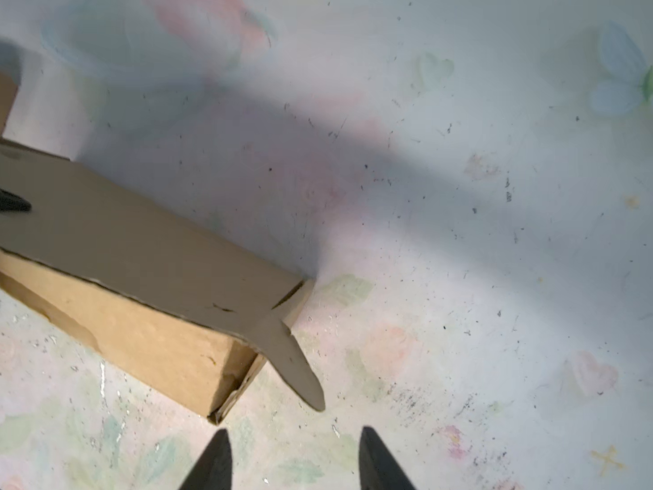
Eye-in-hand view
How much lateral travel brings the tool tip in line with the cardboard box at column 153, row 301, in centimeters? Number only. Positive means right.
-4.8

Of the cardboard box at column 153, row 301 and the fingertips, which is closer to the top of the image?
the cardboard box at column 153, row 301

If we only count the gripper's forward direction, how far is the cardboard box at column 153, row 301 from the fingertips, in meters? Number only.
0.033

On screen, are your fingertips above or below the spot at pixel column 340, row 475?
above

